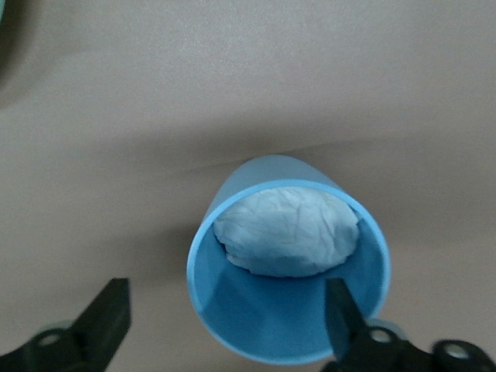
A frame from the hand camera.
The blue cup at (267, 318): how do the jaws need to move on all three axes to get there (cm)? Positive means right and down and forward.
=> (1.8, 1.6, 0.3)
